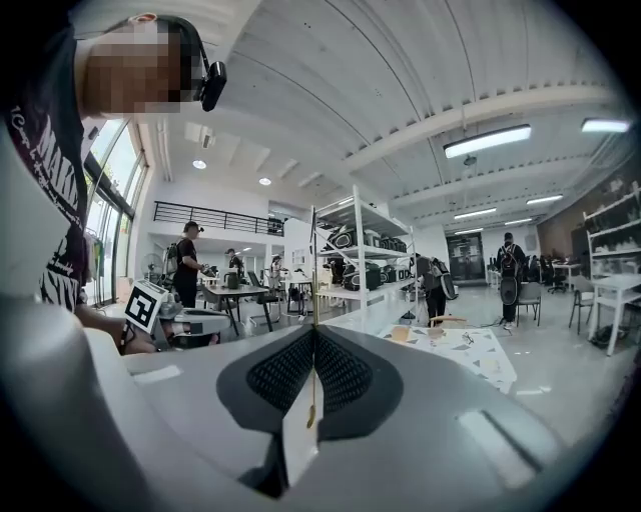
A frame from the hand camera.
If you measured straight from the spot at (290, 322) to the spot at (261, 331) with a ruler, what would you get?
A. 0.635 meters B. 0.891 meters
A
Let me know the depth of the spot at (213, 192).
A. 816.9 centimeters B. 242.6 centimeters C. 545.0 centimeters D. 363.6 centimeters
C
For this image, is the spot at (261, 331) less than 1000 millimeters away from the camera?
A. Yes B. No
B
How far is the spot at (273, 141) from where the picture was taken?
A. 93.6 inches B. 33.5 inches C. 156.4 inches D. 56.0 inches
D
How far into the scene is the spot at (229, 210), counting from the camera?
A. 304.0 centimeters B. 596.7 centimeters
B
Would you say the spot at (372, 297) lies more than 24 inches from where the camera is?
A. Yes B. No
A
